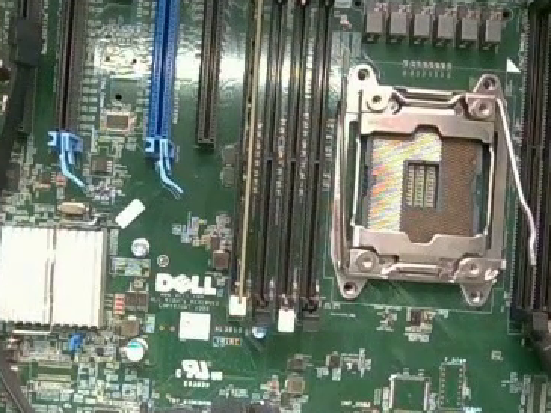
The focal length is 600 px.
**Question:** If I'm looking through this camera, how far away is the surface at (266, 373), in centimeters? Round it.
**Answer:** It's about 26 centimeters away.

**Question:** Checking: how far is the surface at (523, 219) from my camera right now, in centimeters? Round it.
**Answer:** It's 27 centimeters away.

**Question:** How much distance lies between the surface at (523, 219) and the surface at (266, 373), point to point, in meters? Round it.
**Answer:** I get 0.13 meters.

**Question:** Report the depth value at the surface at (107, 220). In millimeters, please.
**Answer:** Maybe 256 millimeters.

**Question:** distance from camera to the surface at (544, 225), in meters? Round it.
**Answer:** It's about 0.27 meters away.

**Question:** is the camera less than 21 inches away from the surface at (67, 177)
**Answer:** Yep

